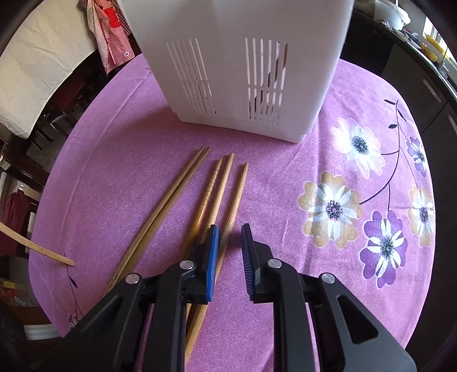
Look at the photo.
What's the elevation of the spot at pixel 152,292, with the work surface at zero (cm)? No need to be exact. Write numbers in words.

six centimetres

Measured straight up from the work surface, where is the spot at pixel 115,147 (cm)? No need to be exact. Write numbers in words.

zero centimetres

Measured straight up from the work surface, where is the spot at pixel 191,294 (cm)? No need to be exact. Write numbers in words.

six centimetres

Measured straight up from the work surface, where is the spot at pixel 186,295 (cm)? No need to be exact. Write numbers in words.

six centimetres

